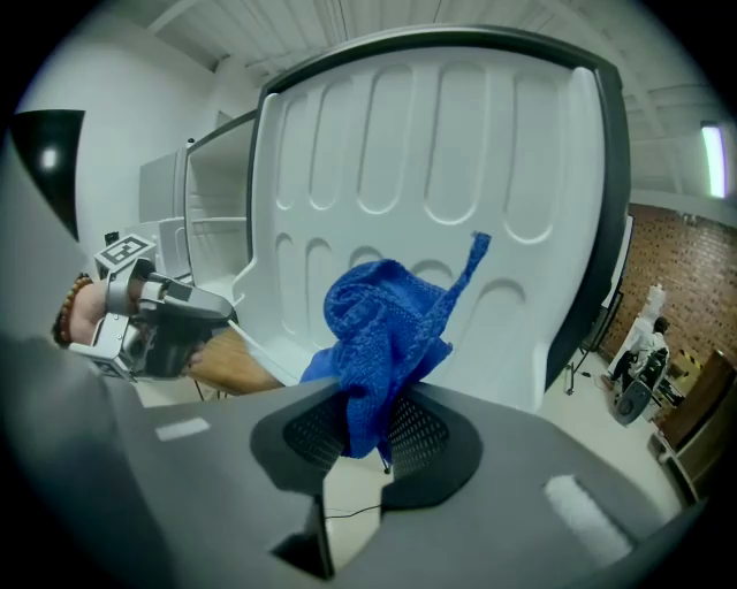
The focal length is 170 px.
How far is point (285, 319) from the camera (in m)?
0.254
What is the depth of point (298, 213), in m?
0.180
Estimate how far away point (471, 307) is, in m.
0.131
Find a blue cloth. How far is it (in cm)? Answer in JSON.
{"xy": [387, 318], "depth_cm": 9.0}
